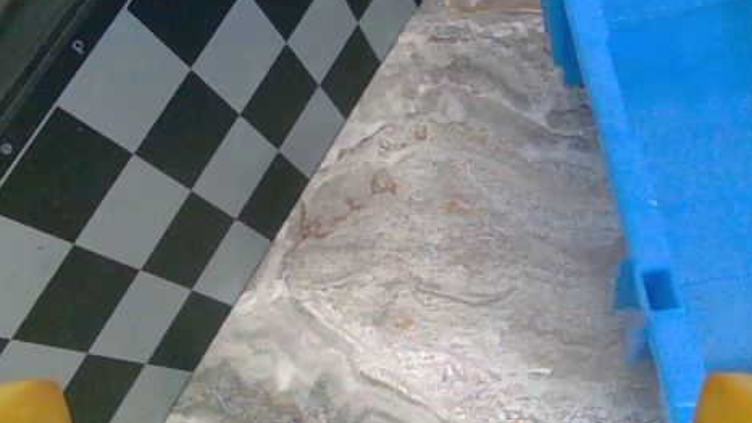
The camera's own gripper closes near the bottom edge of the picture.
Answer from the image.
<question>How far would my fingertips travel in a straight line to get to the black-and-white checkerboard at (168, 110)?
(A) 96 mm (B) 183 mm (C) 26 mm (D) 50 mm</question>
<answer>B</answer>
